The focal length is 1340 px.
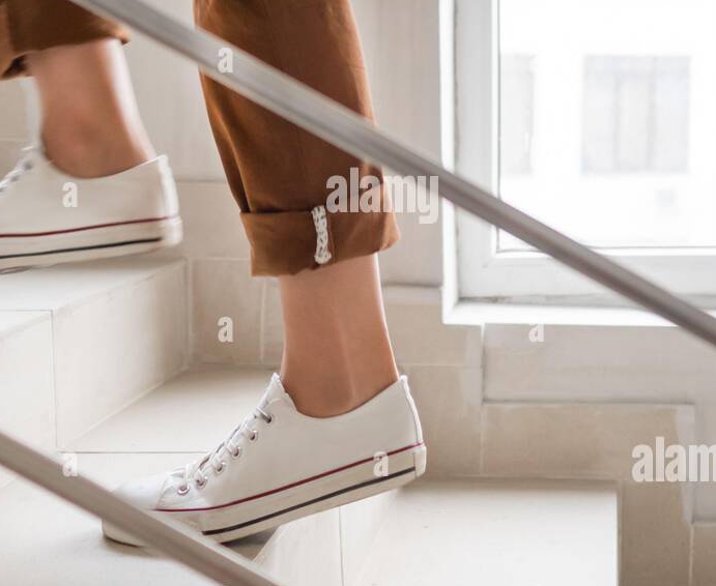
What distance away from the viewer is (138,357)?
1583 millimetres

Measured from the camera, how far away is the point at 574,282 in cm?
185

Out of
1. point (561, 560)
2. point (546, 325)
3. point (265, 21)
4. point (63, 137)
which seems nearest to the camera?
point (265, 21)

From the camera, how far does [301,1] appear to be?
0.89 metres

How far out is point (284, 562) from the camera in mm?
1091

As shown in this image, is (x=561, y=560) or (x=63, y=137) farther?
(x=561, y=560)

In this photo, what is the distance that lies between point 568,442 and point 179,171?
0.63 m

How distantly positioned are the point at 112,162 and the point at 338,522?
0.42 metres

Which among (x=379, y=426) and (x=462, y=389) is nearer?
(x=379, y=426)

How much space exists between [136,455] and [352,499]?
34 cm

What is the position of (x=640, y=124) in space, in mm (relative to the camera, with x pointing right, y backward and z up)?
(403, -1891, 240)

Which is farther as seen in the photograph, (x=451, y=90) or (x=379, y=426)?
(x=451, y=90)

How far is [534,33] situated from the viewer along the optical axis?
1.88 m

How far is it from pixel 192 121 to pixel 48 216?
660 mm

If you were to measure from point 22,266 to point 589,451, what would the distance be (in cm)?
88

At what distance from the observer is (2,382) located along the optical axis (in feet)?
3.96

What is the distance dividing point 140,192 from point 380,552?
56cm

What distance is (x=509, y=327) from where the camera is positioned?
1749 mm

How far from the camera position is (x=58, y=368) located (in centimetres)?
132

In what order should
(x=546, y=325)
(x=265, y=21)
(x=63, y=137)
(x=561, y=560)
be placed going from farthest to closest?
1. (x=546, y=325)
2. (x=561, y=560)
3. (x=63, y=137)
4. (x=265, y=21)

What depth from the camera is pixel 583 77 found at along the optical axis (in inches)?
74.4

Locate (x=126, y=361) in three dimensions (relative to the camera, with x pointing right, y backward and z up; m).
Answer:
(-0.26, -1.54, -0.08)

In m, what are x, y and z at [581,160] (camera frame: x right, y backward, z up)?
(0.32, -1.91, 0.19)
